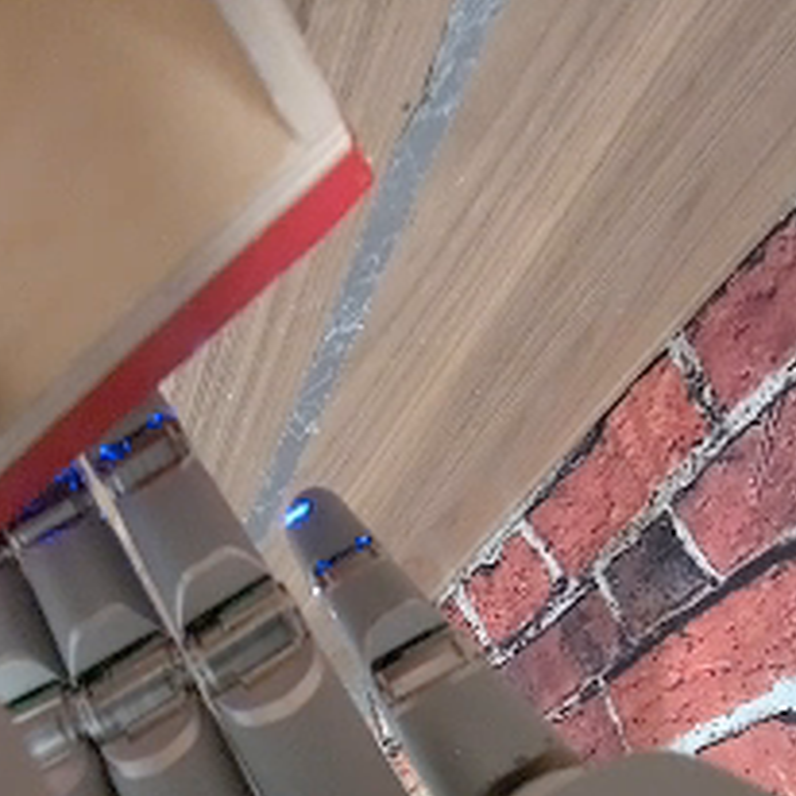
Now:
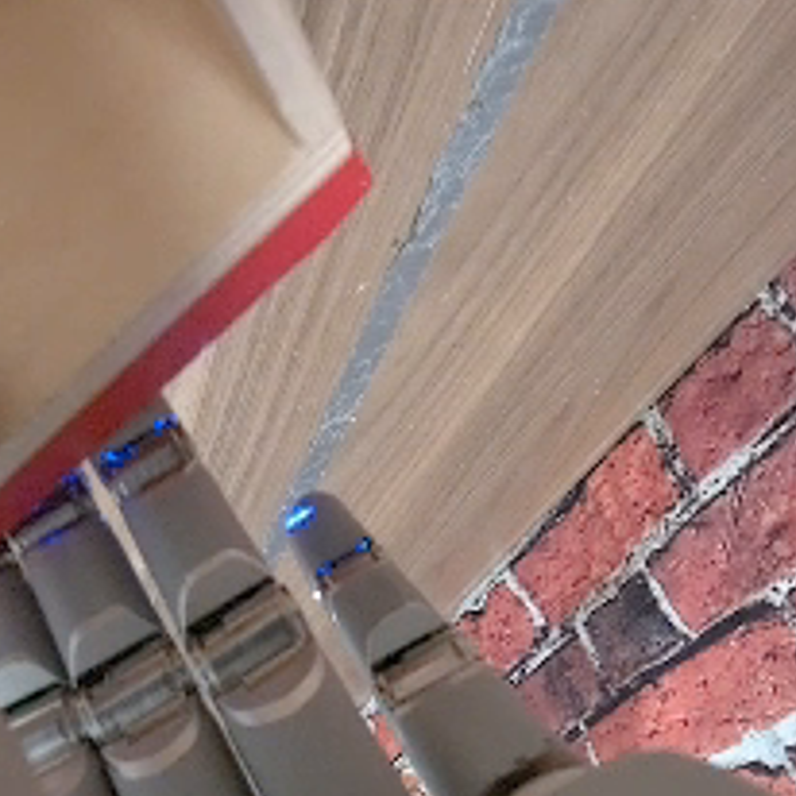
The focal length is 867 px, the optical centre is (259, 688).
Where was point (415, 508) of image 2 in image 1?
[424, 445]
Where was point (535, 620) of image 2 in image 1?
[551, 571]
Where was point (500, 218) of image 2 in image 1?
[519, 87]
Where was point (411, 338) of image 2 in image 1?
[422, 234]
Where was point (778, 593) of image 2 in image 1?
out of view
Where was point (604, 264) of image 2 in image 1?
[632, 154]
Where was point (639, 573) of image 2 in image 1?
[663, 515]
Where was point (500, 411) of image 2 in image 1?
[517, 331]
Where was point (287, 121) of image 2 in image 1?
moved
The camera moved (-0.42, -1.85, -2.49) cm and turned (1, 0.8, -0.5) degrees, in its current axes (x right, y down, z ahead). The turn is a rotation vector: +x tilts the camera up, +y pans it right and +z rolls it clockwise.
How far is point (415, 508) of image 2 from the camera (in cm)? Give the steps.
Same point in image 1: (424, 445)
Lens distortion: small, but non-square pixels can throw off triangulation
Depth: about 51.6 cm
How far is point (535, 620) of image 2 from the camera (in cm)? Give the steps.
Same point in image 1: (551, 571)
Lens distortion: small, but non-square pixels can throw off triangulation
Depth: about 68.3 cm
